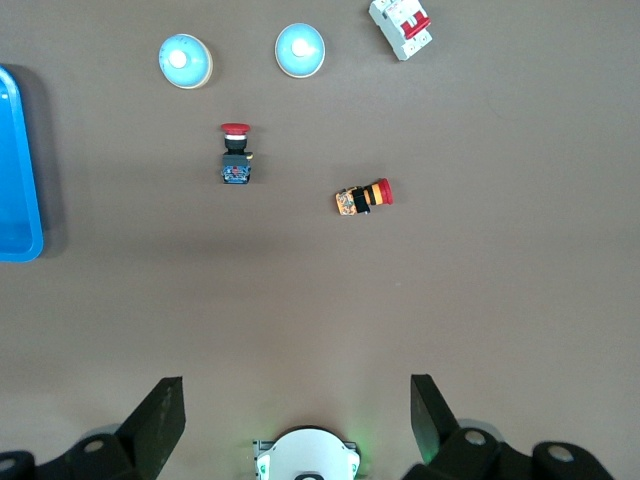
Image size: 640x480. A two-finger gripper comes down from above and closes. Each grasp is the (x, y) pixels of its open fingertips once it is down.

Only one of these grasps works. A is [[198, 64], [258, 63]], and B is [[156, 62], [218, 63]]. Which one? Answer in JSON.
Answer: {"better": "B", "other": "finger_hits_object"}

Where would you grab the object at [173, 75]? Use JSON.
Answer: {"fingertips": [[179, 95], [197, 29]]}

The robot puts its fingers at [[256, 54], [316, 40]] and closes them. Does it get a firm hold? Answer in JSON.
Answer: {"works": false, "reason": "finger_hits_object"}

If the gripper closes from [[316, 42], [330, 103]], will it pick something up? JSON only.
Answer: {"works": false, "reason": "finger_hits_object"}

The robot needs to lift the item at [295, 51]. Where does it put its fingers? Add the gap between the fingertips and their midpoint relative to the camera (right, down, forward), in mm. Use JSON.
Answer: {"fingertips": [[267, 54], [331, 49]], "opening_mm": 82, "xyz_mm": [-29, -243, 493]}

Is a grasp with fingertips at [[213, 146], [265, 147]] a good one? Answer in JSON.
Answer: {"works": true}

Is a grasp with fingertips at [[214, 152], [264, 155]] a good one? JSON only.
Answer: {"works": true}

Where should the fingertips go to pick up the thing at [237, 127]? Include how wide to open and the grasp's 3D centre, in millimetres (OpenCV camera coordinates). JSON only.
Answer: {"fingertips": [[218, 151], [260, 153]], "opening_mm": 57, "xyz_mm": [-114, -122, 532]}

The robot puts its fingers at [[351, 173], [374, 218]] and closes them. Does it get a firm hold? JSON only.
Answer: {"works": true}

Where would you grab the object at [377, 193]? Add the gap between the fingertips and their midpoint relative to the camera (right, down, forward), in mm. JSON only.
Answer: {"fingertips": [[358, 178], [367, 216]], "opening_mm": 58, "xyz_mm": [59, -64, 560]}

